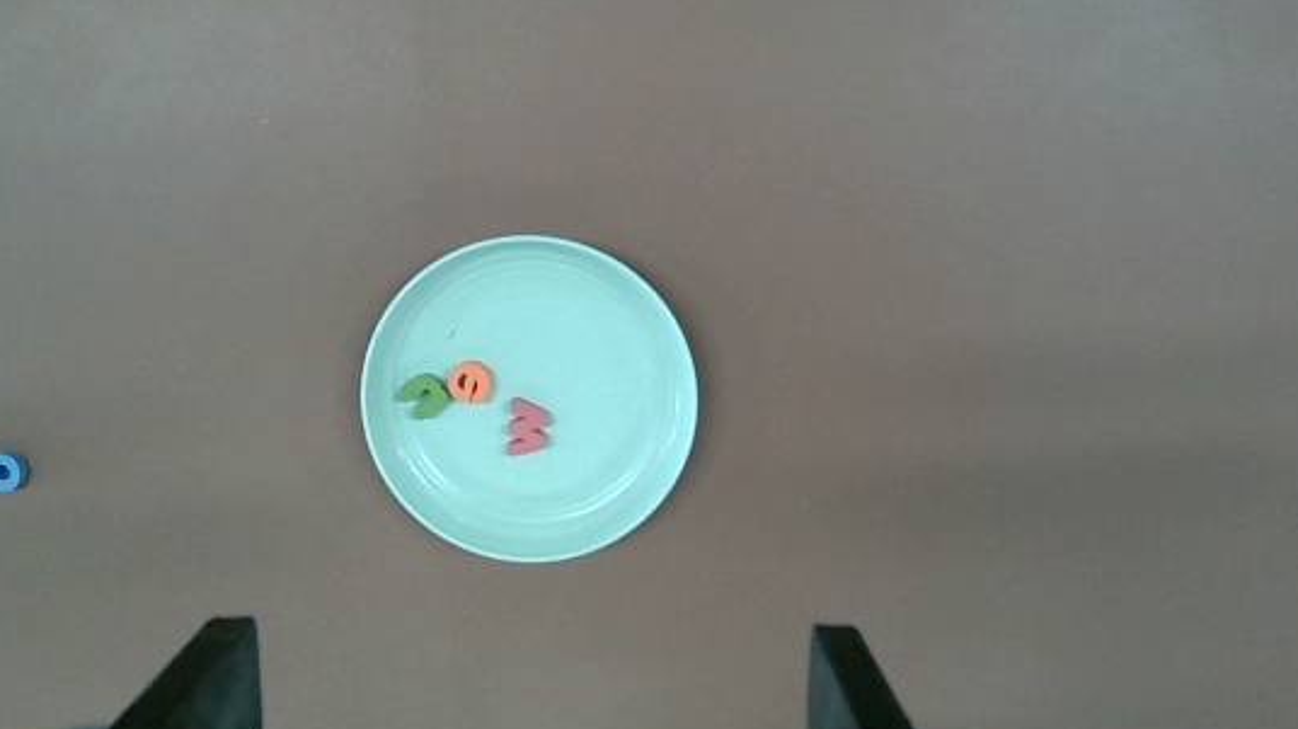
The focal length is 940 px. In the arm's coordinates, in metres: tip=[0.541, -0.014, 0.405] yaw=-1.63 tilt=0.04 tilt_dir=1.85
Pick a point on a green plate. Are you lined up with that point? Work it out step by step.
Green plate: at (601, 301)
Where the gripper would land: (604, 317)
Gap right in the image: about -0.002 m
Gap up in the image: about 0.010 m
Image right, in the arm's axes = (cos(yaw), sin(yaw)) = (cos(-1.63), sin(-1.63)) = (-0.059, -0.998)
Image up, in the arm's axes = (-sin(yaw), cos(yaw)) = (0.998, -0.059)
Move = gap right * image right + gap up * image up = -0.002 * (-0.059, -0.998) + 0.010 * (0.998, -0.059) = (0.010, 0.001) m
Goal = tip + move = (0.541, -0.014) + (0.010, 0.001) = (0.551, -0.013) m
Length of the move = sqrt(0.010^2 + 0.001^2) = 0.010 m
Lined up (within 0.02 m)? 0.010 < 0.02, so yes
